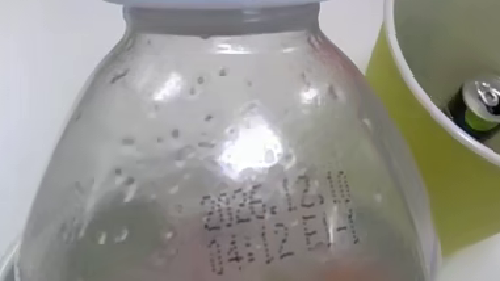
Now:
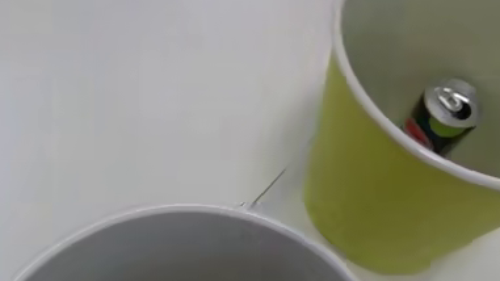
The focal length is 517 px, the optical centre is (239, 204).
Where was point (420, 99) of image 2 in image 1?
[459, 90]
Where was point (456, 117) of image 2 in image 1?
[491, 111]
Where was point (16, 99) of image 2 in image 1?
[63, 46]
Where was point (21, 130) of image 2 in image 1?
[65, 77]
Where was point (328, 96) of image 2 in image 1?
[371, 74]
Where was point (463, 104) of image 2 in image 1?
out of view
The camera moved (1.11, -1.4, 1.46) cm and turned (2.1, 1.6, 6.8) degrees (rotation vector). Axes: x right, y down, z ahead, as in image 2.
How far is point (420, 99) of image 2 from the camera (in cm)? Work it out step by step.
Same point in image 1: (459, 90)
Lens distortion: small
Without the rotation = (459, 90) rotated by (-2.1, -1.6, -6.8) degrees = (427, 87)
Shift in y = 87 - 99 = -12 px
Pixels from centre = 87 - 204 = -117 px
Depth = (focal length * move down - pixels from centre * move ahead) / shift = (517 * (-1.4) - (-117) * 1.46) / (-12) = (-723.8 - (-170.82)) / (-12) = -552.98 / (-12) = 46.1 cm
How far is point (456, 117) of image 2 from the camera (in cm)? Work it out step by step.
Same point in image 1: (491, 111)
Lens distortion: small
Without the rotation = (491, 111) rotated by (-2.1, -1.6, -6.8) degrees = (460, 104)
Shift in y = 104 - 117 = -13 px
Pixels from centre = 104 - 204 = -100 px
Depth = (focal length * move down - pixels from centre * move ahead) / shift = (517 * (-1.4) - (-100) * 1.46) / (-13) = (-723.8 - (-146)) / (-13) = -577.8 / (-13) = 44.4 cm
